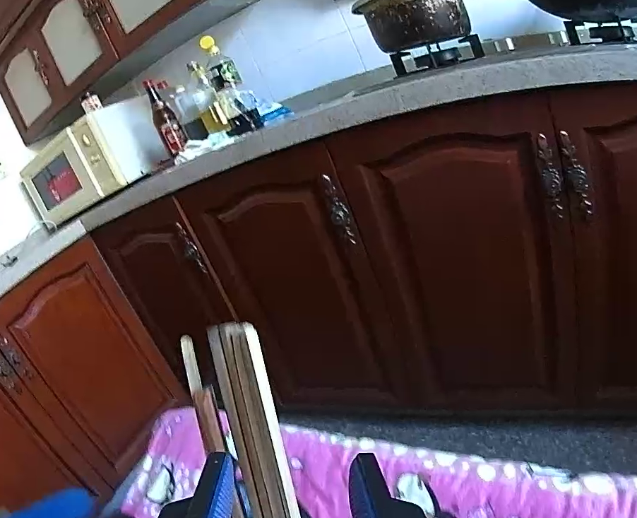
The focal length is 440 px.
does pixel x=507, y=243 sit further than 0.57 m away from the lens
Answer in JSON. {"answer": true}
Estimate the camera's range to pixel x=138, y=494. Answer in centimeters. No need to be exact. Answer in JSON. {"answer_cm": 42}
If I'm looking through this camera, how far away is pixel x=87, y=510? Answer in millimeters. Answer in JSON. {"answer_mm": 171}
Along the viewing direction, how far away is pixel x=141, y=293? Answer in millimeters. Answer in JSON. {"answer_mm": 1211}
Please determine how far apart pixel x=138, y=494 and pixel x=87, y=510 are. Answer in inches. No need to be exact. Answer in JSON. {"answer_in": 12}
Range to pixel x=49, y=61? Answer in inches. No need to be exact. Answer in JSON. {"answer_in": 49}
